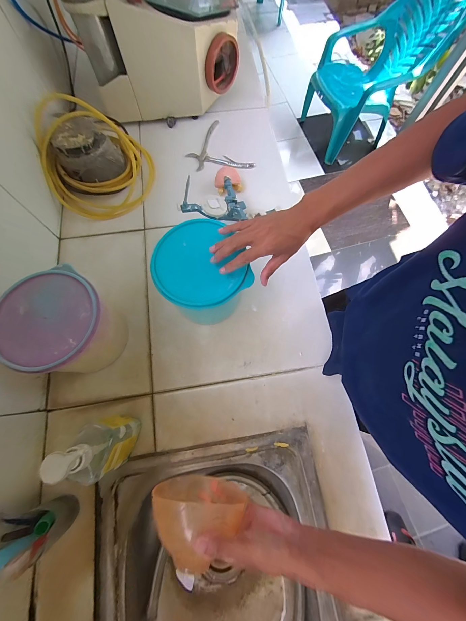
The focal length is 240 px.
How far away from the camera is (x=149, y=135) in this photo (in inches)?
27.57

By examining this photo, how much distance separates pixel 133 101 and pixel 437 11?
1.791 metres

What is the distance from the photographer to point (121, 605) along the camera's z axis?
1.325ft

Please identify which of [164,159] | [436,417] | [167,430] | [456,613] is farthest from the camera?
[164,159]

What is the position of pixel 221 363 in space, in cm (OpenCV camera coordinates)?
(-2.5, 11.2, 51.4)

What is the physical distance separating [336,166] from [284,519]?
2040 millimetres

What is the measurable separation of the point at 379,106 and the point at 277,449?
204.6cm

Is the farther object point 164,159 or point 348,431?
point 164,159

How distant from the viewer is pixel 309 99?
5.514 feet

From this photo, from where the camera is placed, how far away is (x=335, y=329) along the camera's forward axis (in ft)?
1.641

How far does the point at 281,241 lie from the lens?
37.0cm

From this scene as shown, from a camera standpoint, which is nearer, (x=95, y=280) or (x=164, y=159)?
(x=95, y=280)

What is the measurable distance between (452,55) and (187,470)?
217.0 centimetres

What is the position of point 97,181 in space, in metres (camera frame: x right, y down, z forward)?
(-0.342, -0.326, 0.616)

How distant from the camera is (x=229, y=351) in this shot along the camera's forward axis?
1.714ft

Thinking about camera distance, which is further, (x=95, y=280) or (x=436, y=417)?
(x=95, y=280)

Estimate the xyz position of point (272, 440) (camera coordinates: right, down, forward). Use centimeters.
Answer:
(7.6, 25.2, 47.2)

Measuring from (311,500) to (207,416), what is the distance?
0.242 m

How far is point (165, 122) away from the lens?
28.09 inches

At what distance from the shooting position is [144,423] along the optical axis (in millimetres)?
475

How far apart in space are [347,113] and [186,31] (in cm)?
139.8

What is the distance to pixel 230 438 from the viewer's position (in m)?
0.469

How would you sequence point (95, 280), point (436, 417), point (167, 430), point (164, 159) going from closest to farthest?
point (436, 417) → point (167, 430) → point (95, 280) → point (164, 159)
